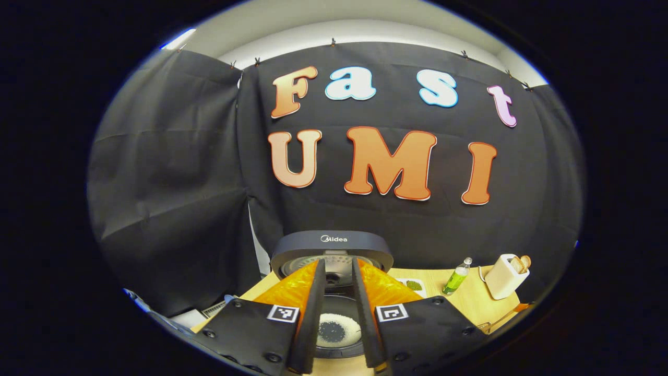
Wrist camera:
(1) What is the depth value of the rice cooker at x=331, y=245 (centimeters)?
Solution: 22.0 cm.
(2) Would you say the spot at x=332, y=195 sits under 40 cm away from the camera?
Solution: Nope.
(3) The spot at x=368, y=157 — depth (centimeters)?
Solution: 64.6 cm.
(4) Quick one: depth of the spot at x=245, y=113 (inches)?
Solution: 33.1 in.
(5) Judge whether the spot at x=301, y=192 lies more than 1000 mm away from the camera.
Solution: Nope.
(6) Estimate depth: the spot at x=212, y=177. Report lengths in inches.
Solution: 28.1 in.
